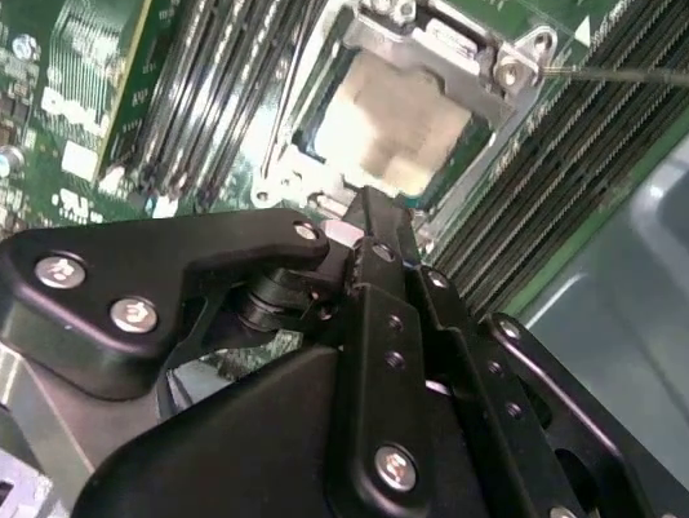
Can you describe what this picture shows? A black robotic gripper with silver screws reaches over a green circuit board, near a processor held in a metal-framed socket with rows of dark memory slots on either side.
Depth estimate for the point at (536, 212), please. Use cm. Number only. 19
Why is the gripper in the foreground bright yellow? The gripper is actually black, not yellow.
